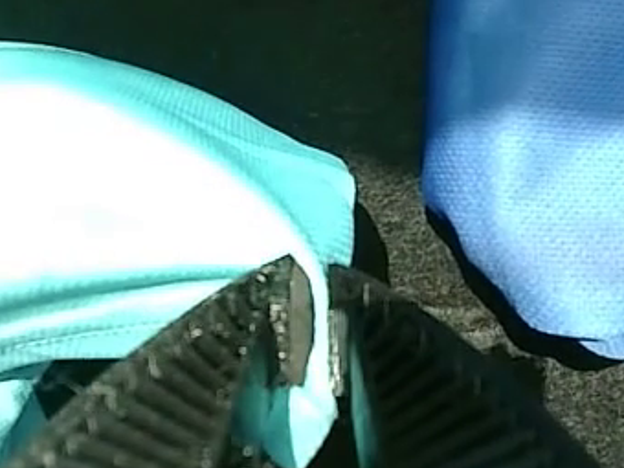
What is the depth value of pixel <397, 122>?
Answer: 8.1 inches
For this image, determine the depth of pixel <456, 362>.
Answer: 4.2 inches
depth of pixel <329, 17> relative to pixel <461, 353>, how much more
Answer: 3.6 inches
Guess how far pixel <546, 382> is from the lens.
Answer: 8.8 inches
